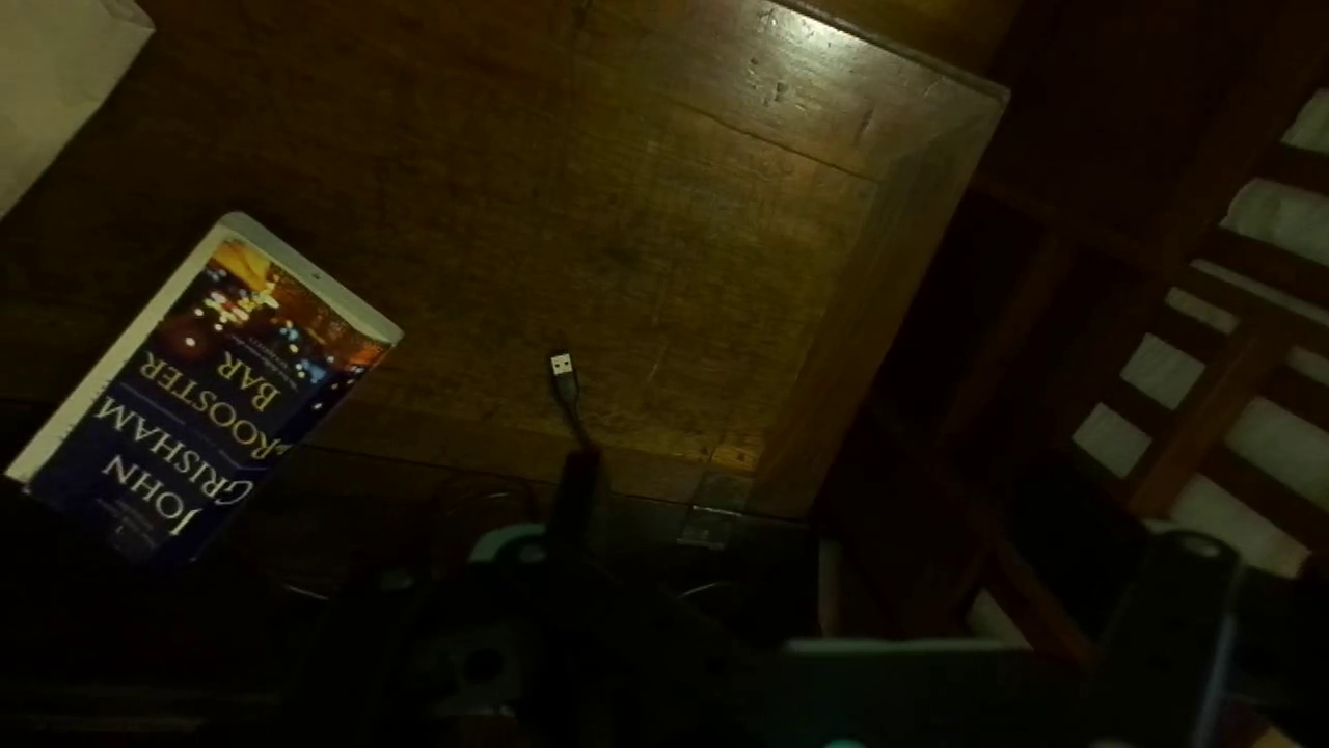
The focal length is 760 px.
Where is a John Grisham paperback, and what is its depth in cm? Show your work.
Position in the image: (207, 405)
Endpoints: (92, 534), (319, 268)
Apparent size = √((319 − 92)² + (534 − 268)²) = 350 px
Real size ≈ 19.8 cm
Distance from the camera = focal length × real size / apparent size = 760 × 19.8 / 350 = 43.0 cm
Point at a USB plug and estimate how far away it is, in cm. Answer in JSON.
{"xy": [563, 367], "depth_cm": 48.8}
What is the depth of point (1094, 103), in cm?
96.0
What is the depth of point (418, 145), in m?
0.411
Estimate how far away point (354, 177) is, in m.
0.411
